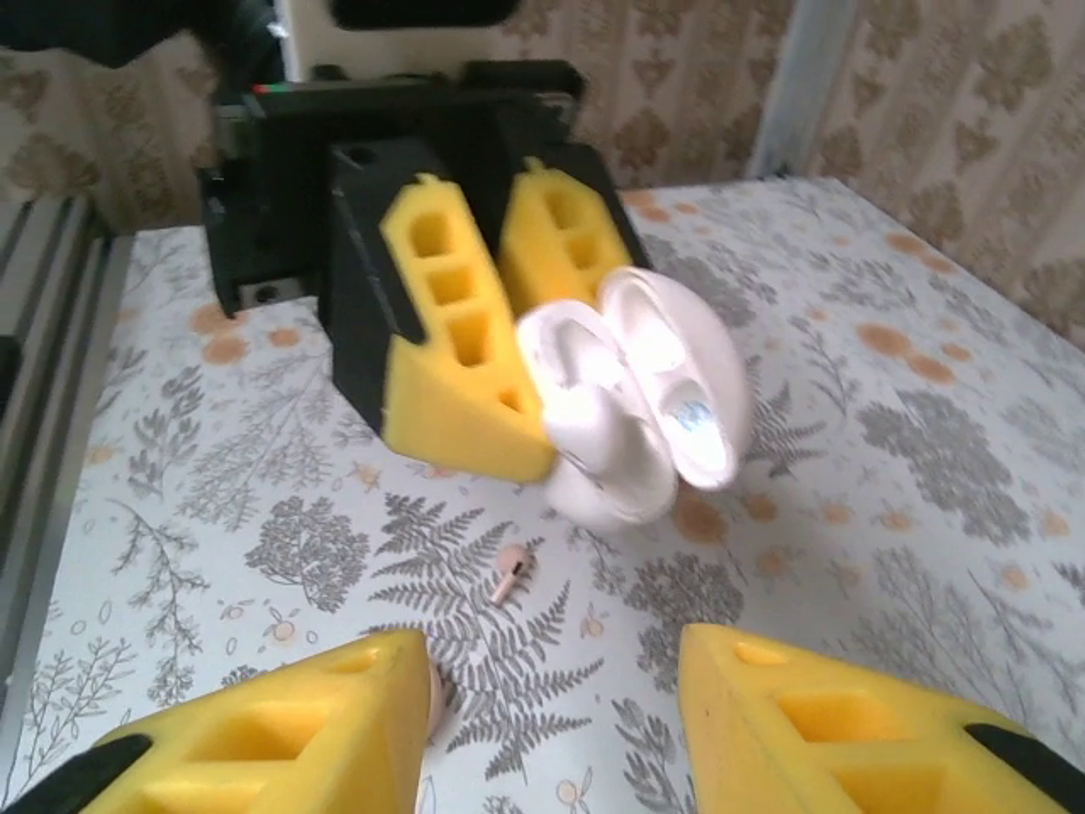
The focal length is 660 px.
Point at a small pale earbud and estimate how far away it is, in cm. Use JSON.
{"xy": [514, 558], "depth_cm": 33.1}
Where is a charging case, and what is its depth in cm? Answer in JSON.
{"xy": [641, 385], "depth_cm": 13.6}
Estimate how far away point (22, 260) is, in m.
0.504
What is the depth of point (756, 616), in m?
0.326
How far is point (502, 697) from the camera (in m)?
0.287
